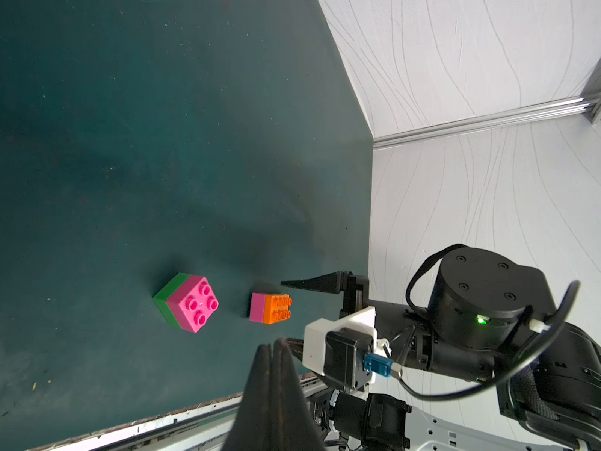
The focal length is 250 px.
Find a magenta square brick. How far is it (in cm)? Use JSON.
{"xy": [192, 303], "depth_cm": 20.8}
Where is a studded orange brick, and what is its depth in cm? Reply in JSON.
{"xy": [277, 303], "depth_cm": 31.7}
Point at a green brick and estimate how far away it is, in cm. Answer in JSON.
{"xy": [165, 293], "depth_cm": 21.9}
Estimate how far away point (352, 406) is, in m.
0.470
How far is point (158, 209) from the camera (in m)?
0.228
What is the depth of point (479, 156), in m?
0.780
